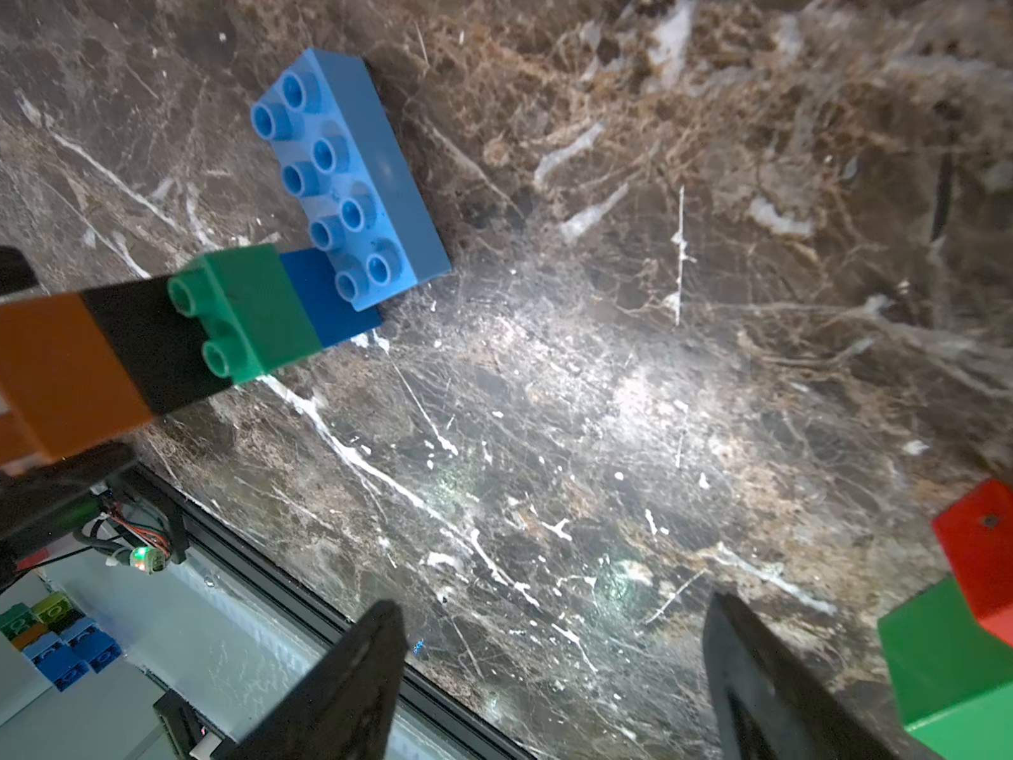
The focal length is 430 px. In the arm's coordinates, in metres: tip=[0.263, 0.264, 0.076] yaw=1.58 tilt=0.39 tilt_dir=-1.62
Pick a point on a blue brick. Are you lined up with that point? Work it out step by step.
Blue brick: at (320, 114)
Where the gripper would land: (631, 453)
Error right in the picture ≈ -0.095 m
Error up in the picture ≈ 0.098 m
Picture right, in the arm's axes = (cos(yaw), sin(yaw)) = (cos(1.58), sin(1.58)) = (-0.009, 1.000)
Picture up, in the arm's axes = (-sin(yaw), cos(yaw)) = (-1.000, -0.009)
Move = error right × picture right + error up × picture up = -0.095 × (-0.009, 1.000) + 0.098 × (-1.000, -0.009) = (-0.097, -0.096) m
New position = tip + move = (0.263, 0.264) + (-0.097, -0.096) = (0.166, 0.168) m
Distance to move = √((-0.097)² + (-0.096)²) = 0.136 m
Lined up (within 0.02 m)? 0.136 ≥ 0.02, so no
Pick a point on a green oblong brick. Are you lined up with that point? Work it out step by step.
Green oblong brick: at (235, 291)
Where the gripper would land: (631, 453)
Error right in the picture ≈ -0.097 m
Error up in the picture ≈ 0.057 m
Picture right, in the arm's axes = (cos(yaw), sin(yaw)) = (cos(1.58), sin(1.58)) = (-0.009, 1.000)
Picture up, in the arm's axes = (-sin(yaw), cos(yaw)) = (-1.000, -0.009)
Move = error right × picture right + error up × picture up = -0.097 × (-0.009, 1.000) + 0.057 × (-1.000, -0.009) = (-0.056, -0.098) m
New position = tip + move = (0.263, 0.264) + (-0.056, -0.098) = (0.207, 0.166) m
Distance to move = √((-0.056)² + (-0.098)²) = 0.113 m
Lined up (within 0.02 m)? 0.113 ≥ 0.02, so no
